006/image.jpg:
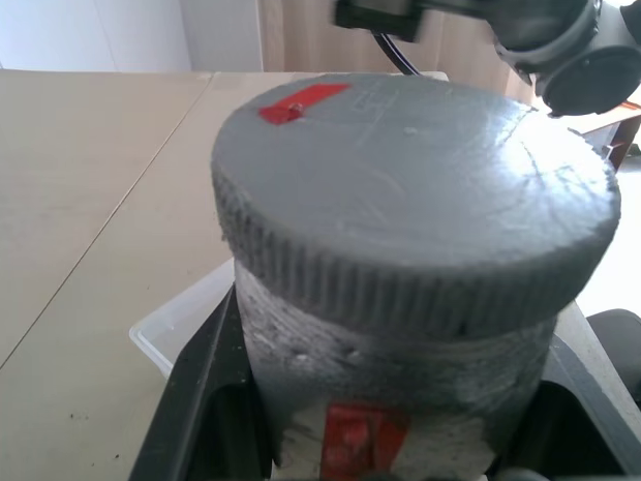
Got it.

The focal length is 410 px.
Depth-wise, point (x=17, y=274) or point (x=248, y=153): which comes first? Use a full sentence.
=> Of point (x=17, y=274) and point (x=248, y=153), nearest the camera position is point (x=248, y=153).
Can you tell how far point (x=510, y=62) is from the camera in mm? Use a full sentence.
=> Looking through the camera, point (x=510, y=62) is about 284 mm away.
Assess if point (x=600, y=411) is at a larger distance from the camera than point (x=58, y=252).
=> no
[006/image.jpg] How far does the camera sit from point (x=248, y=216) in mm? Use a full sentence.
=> Looking through the camera, point (x=248, y=216) is about 54 mm away.
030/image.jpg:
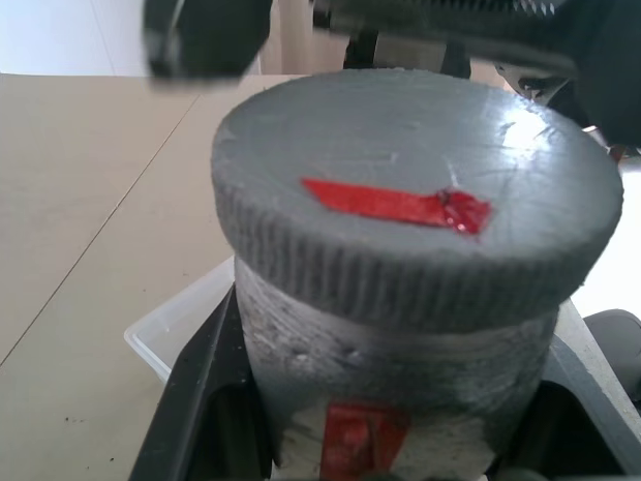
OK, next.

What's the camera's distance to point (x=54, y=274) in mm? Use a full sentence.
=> The estimated depth of point (x=54, y=274) from the camera is 329 mm.
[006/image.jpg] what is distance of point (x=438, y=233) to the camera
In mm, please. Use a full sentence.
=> From the lens, point (x=438, y=233) is about 51 mm away.
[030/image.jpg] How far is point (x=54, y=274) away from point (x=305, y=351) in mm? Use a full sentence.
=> distance from point (x=54, y=274) to point (x=305, y=351) is roughly 347 mm
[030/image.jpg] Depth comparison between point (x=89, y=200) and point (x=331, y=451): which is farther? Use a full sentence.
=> Of point (x=89, y=200) and point (x=331, y=451), the one with the larger depth is point (x=89, y=200).
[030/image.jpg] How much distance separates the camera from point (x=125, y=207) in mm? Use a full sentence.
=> Seen from the camera, point (x=125, y=207) lies at a depth of 399 mm.
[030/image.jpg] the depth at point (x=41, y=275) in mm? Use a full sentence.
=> From the lens, point (x=41, y=275) is about 328 mm away.
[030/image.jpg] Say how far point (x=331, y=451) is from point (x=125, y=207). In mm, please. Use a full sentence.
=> From point (x=331, y=451) to point (x=125, y=207) it is 395 mm.
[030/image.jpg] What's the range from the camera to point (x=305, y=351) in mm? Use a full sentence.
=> The camera's distance to point (x=305, y=351) comes out to 57 mm.
